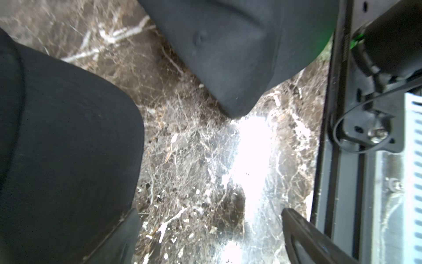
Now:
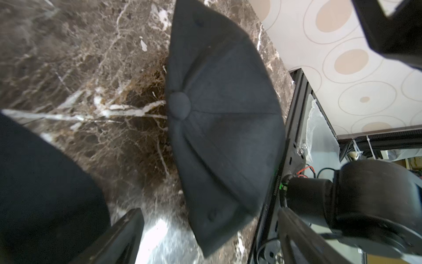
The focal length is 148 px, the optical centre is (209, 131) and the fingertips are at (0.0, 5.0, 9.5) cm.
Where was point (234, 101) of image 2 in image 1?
out of view
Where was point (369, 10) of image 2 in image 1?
out of view
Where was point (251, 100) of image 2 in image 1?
out of view
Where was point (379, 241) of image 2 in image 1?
out of view
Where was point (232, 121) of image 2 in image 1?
out of view
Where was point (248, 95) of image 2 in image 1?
out of view
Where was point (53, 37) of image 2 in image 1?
[60, 2]
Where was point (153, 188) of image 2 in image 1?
[173, 87]
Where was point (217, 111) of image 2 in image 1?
out of view
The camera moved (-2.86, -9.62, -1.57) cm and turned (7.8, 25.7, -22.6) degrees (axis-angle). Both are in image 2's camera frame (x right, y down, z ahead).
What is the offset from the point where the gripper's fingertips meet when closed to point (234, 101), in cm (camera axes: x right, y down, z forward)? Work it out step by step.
Match in image 1: out of view, so can't triangulate
Depth ≈ 10.8 cm
Right of the camera ≈ 1.8 cm
Down from the camera ≈ -2.0 cm
Offset = (right, down, depth) - fingertips = (1.8, -2.0, 10.8) - (0.0, 5.0, 9.5) = (1.8, -7.0, 1.3) cm
Is that point where the fingertips would close? no
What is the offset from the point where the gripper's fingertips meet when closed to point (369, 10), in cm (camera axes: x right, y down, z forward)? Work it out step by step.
Match in image 1: out of view, so can't triangulate
Depth ≈ 11.3 cm
Right of the camera ≈ 12.3 cm
Down from the camera ≈ -8.7 cm
Offset = (right, down, depth) - fingertips = (12.3, -8.7, 11.3) - (0.0, 5.0, 9.5) = (12.3, -13.7, 1.8) cm
Is that point where the fingertips would close? no
